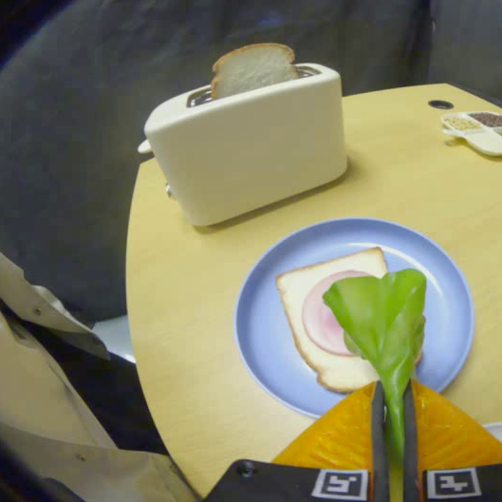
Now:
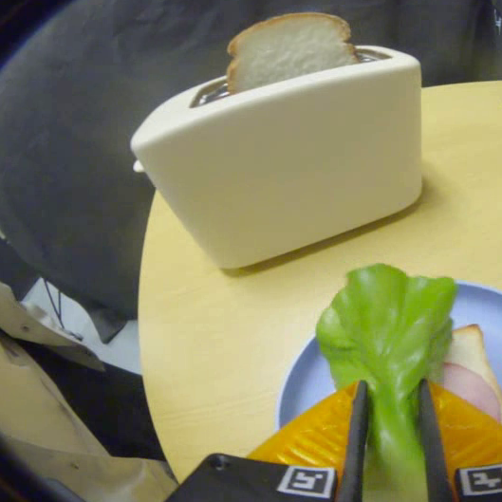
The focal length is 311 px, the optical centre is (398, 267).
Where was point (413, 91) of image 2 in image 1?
[336, 97]
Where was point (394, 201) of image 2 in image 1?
[324, 175]
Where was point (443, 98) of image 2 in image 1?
[377, 101]
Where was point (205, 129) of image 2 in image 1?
[196, 123]
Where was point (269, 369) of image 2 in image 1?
[232, 296]
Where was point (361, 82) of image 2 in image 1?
[300, 91]
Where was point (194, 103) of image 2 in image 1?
[187, 105]
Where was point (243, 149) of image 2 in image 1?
[222, 135]
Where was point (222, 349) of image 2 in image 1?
[196, 287]
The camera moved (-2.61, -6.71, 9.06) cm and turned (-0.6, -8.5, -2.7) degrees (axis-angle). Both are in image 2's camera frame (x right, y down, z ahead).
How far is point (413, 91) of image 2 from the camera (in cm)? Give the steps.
In image 1: (336, 97)
Lens distortion: too large to triangulate
Depth ~ 18.6 cm
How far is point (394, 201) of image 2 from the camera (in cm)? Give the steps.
In image 1: (324, 175)
Lens distortion: too large to triangulate
Depth ~ 27.0 cm
